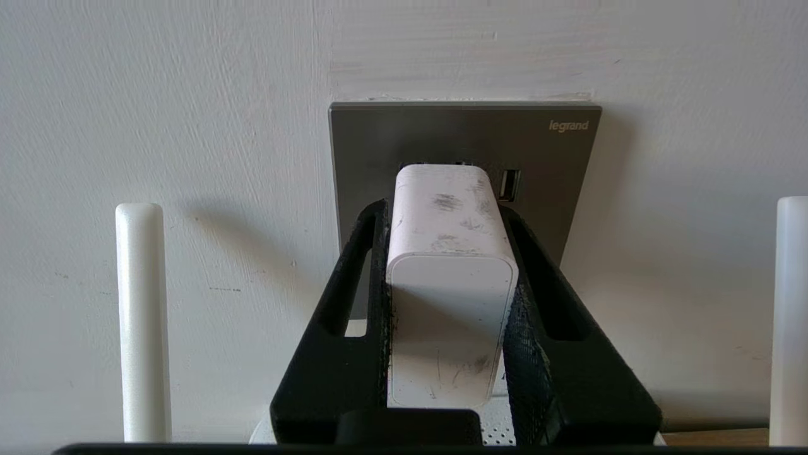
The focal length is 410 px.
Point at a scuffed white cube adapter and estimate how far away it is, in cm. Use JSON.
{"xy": [452, 272], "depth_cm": 9.1}
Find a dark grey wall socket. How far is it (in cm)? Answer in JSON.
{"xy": [526, 139], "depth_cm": 13.3}
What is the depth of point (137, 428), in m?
0.141
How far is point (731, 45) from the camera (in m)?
0.130
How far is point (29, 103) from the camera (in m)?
0.127
